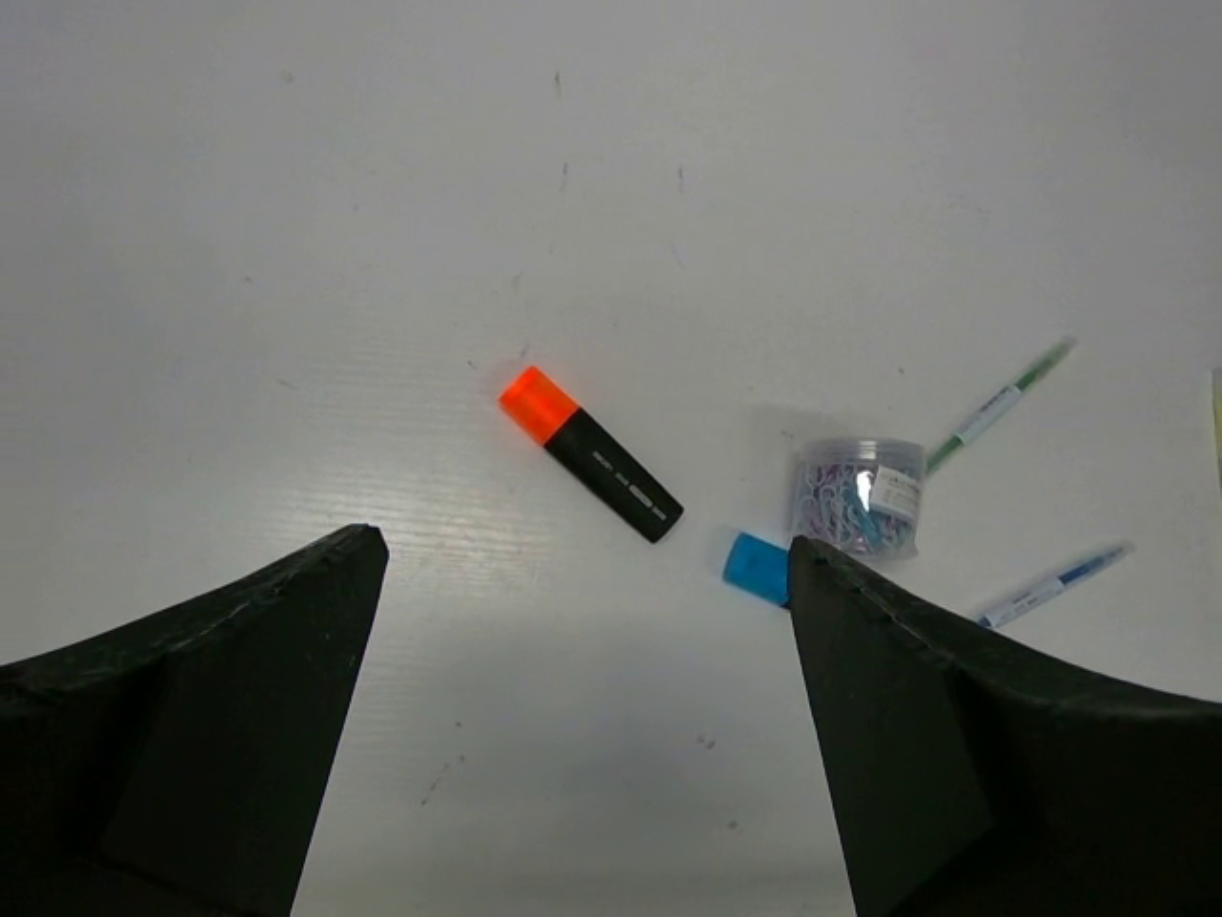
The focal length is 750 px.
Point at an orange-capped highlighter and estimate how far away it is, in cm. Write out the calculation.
Location: (537, 402)
Opposite edges: (514, 382), (670, 529)
Size in the image = √((670 − 514)² + (529 − 382)²) = 214 px
True size ≈ 10.3 cm
Distance from the camera = focal length × true size ÷ size in the image = 750 × 10.3 ÷ 214 = 36.1 cm
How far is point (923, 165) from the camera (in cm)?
43.2
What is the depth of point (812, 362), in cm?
40.1
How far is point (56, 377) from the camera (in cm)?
34.6
